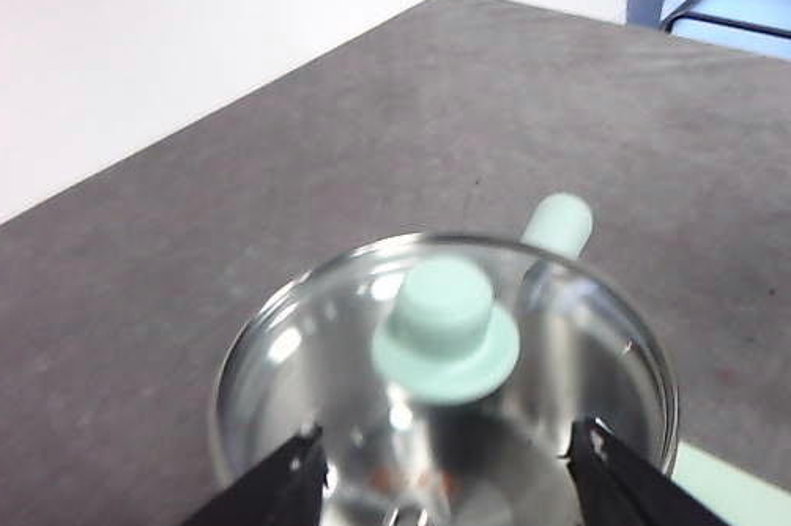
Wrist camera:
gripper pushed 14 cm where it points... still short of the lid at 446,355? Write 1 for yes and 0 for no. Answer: 0
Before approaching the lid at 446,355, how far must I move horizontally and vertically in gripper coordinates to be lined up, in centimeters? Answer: left 0.1, down 3.1
